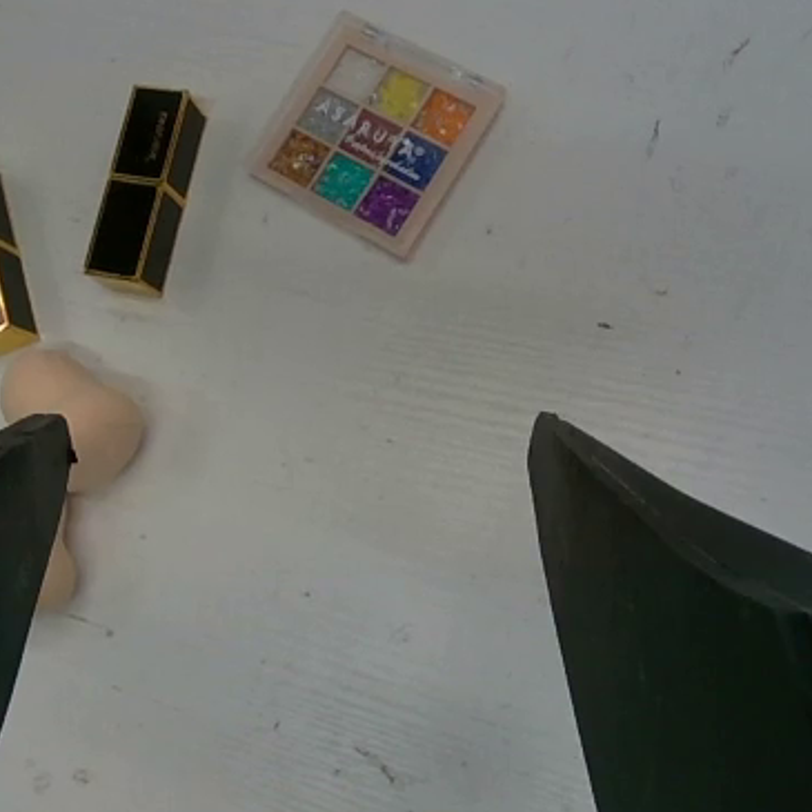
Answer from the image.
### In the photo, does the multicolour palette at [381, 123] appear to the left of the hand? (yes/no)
No.

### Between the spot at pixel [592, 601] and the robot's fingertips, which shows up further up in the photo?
The robot's fingertips.

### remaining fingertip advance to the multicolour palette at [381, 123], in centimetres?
18.3 centimeters.

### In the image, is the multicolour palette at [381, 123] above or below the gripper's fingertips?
Above.

